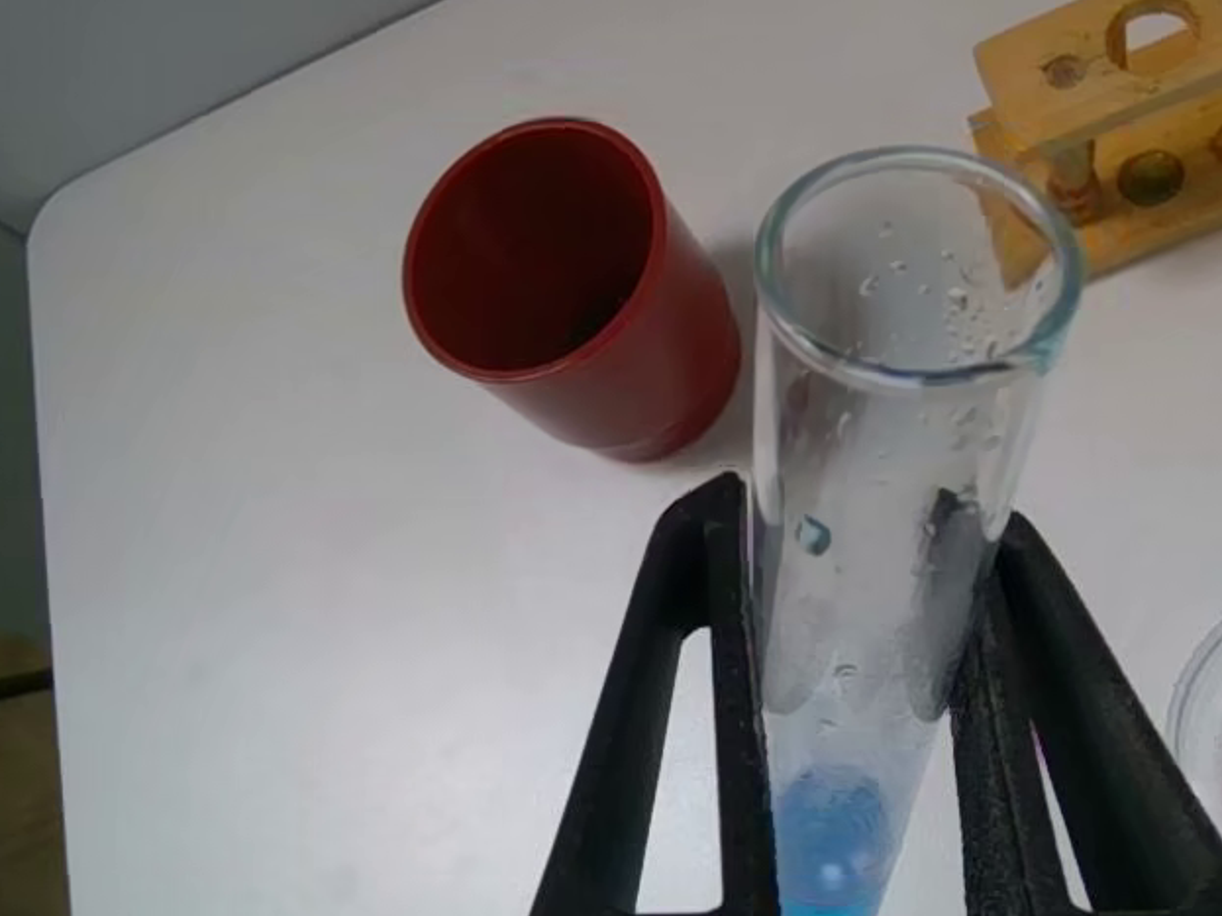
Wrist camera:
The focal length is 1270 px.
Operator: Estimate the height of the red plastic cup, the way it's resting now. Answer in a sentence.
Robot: It stands 9.3 cm high.
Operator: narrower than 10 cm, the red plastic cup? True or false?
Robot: True.
